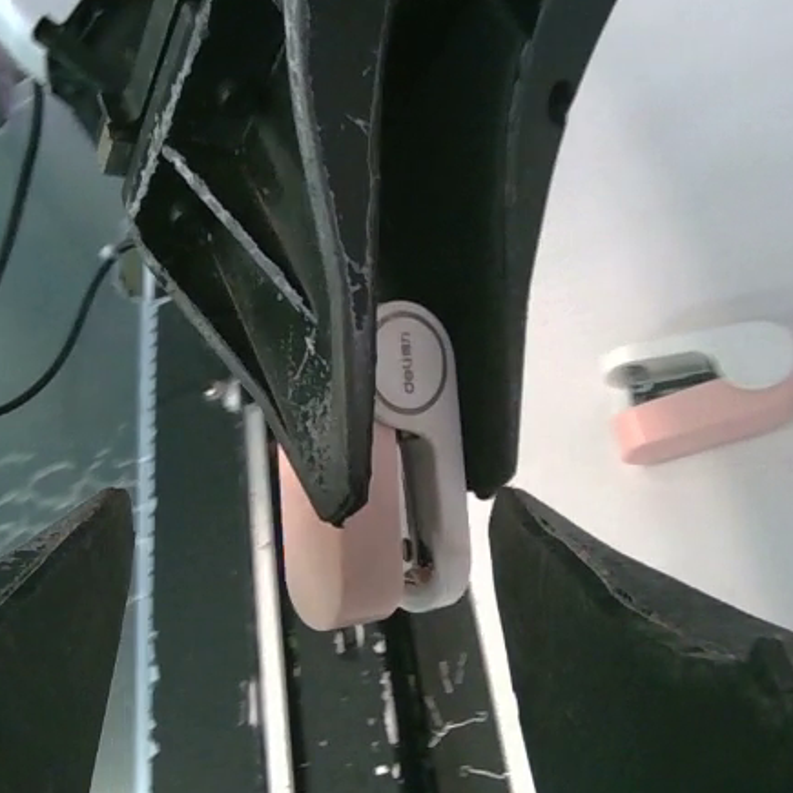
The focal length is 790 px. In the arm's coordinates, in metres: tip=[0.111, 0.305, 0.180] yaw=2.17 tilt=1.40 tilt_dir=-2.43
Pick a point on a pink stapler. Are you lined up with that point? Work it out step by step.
Pink stapler: at (710, 381)
Going straight down, the gripper lands at: (312, 504)
Gap right in the image ≈ 0.067 m
Gap up in the image ≈ 0.082 m
Image right, in the arm's axes = (cos(yaw), sin(yaw)) = (cos(2.17), sin(2.17)) = (-0.564, 0.826)
Image up, in the arm's axes = (-sin(yaw), cos(yaw)) = (-0.826, -0.564)
Move = gap right * image right + gap up * image up = 0.067 * (-0.564, 0.826) + 0.082 * (-0.826, -0.564) = (-0.106, 0.009) m
Target = tip + move = (0.111, 0.305) + (-0.106, 0.009) = (0.005, 0.314) m
Length of the move = sqrt((-0.106)^2 + 0.009^2) = 0.106 m
Lined up (within 0.02 m)? 0.106 >= 0.02, so no
